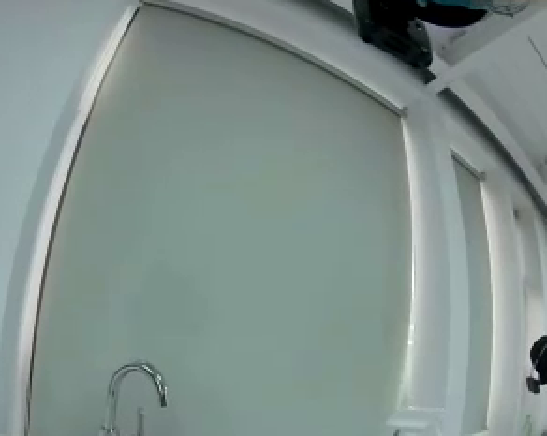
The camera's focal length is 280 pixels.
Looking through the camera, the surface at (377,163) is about 1569 millimeters away.
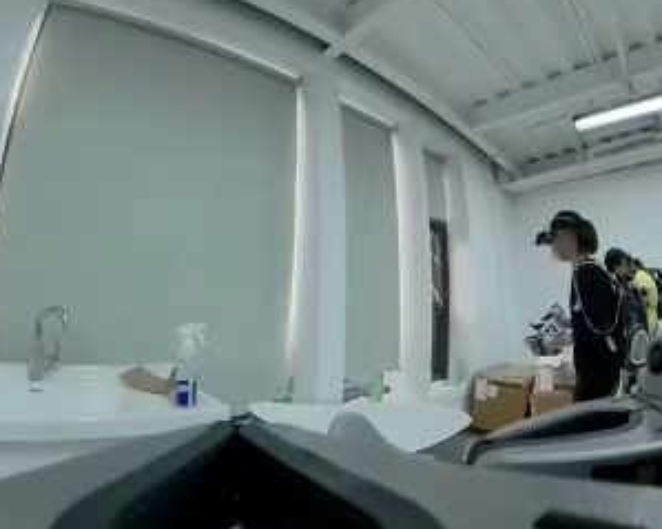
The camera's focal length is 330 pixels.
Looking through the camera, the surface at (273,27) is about 1795 millimeters away.
